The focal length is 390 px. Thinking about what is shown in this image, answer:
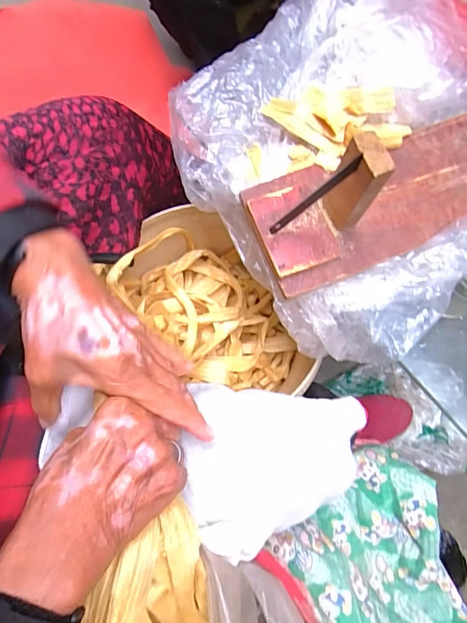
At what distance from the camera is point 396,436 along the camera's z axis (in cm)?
75.3

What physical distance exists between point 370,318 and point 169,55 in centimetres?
92.7

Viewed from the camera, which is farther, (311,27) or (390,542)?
(390,542)

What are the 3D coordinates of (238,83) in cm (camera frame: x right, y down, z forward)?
(0.6, -24.2, 41.1)

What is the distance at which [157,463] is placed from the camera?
248mm

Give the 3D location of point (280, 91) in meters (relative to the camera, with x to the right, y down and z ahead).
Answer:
(0.050, -0.235, 0.413)

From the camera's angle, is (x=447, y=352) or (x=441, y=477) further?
(x=447, y=352)

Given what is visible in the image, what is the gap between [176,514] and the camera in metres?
0.263

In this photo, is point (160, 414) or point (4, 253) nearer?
point (4, 253)

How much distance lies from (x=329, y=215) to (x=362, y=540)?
0.509 meters

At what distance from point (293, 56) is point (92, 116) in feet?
0.760

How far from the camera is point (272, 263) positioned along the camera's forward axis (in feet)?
1.175

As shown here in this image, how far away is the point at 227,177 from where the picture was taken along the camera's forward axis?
15.73 inches

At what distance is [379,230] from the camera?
378mm

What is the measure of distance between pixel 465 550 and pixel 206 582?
0.689m

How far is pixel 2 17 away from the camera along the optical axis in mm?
1084

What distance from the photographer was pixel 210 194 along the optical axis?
1.369 ft

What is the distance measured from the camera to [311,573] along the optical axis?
40.2cm

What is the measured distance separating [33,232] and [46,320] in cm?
5.8

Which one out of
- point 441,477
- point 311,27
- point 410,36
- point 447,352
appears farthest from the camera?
point 447,352

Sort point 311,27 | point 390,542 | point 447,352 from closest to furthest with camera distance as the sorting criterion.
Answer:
point 311,27
point 390,542
point 447,352

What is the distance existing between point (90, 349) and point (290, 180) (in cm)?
25.2

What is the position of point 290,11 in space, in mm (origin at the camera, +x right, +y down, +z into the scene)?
(64, -339, 438)
